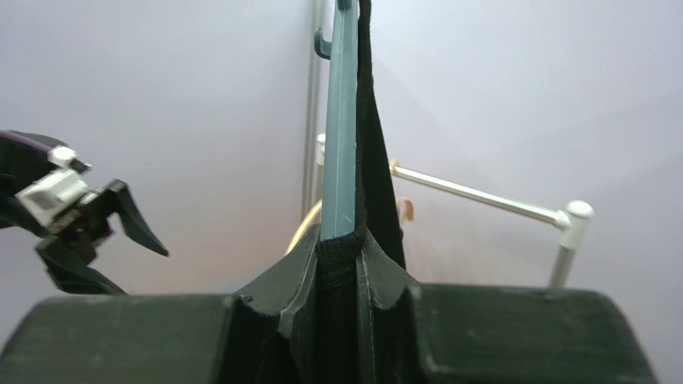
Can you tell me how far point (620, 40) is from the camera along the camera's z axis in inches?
24.30

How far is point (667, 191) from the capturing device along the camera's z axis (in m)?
0.603

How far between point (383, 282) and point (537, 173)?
2.572 feet

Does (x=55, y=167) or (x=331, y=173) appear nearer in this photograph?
(x=331, y=173)

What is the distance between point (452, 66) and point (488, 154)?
0.230m

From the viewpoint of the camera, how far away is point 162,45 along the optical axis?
2.659 ft

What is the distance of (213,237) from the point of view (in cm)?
105.1

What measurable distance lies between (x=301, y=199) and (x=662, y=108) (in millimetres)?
987

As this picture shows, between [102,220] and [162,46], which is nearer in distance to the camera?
[102,220]

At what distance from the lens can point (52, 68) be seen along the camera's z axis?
0.681 meters

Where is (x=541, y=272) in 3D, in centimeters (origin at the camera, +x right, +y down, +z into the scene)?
(46.0, 18.4, 76.6)

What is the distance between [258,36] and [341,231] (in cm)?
99.7

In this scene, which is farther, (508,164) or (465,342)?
(508,164)

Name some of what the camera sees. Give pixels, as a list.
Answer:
- teal hanger bar [341, 144]

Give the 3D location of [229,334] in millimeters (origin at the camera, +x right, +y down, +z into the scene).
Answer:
(-11, 15, 36)

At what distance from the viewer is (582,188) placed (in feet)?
2.260

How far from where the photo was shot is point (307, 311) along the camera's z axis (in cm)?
7.8

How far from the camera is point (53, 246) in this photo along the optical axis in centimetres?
39.2
